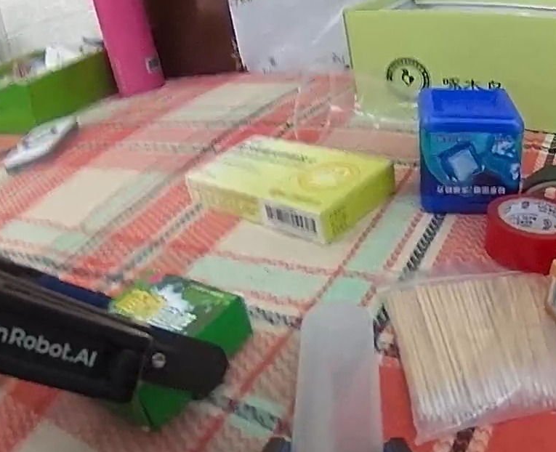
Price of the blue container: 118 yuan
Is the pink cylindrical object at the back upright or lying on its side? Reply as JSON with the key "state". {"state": "upright"}
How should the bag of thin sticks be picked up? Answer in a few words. Gently, without crushing the sticks
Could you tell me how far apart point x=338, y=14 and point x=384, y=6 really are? ~119 mm
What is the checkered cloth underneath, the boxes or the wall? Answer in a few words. Underneath the boxes
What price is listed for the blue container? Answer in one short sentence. The blue container is listed at 118 yuan.
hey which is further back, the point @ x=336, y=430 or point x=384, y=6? Point x=384, y=6
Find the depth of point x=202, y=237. ~315 mm
